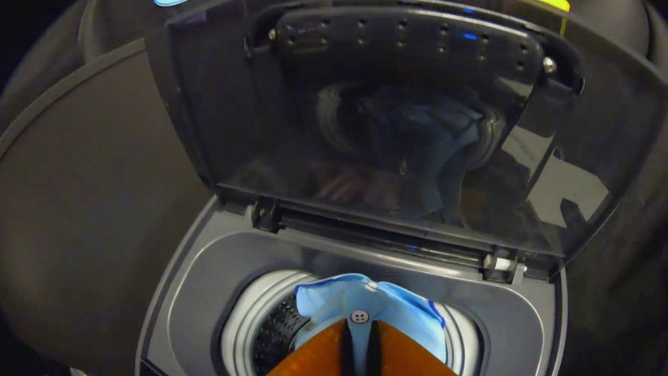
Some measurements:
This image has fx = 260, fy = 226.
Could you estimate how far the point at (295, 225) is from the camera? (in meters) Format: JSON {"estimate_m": 0.25}
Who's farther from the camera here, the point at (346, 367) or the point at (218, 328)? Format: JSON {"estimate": "point at (218, 328)"}
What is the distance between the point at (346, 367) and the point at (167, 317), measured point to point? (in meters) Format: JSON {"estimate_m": 0.18}
